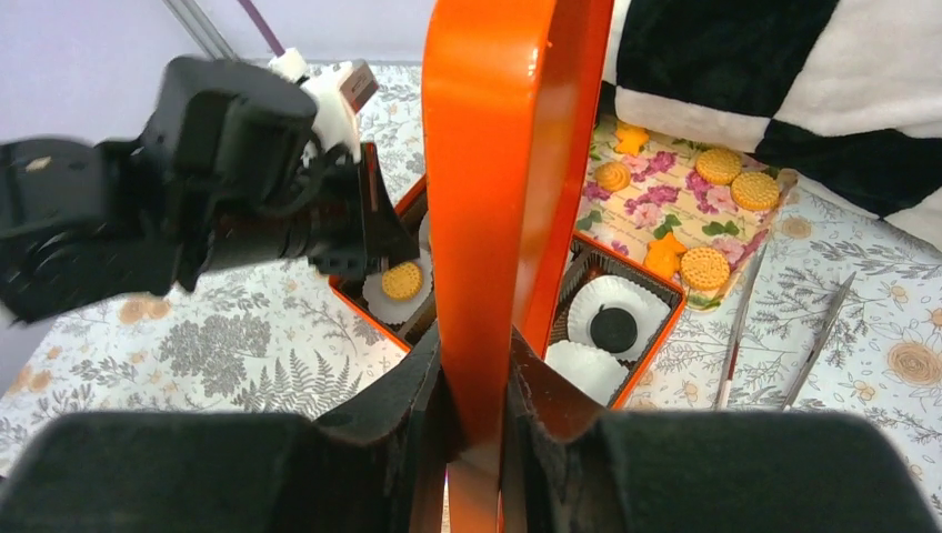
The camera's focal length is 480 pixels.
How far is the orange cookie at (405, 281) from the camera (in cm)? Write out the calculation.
Real span ≈ 5.0 cm
Opposite edges: (383, 292), (422, 273)
Span in the image = √((422 − 383)² + (292 − 273)²) = 43 px
Depth = focal length × real span ÷ span in the image = 480 × 5.0 ÷ 43 = 55.8 cm
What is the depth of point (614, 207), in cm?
55.8
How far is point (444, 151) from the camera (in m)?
0.07
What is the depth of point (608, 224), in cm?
55.1
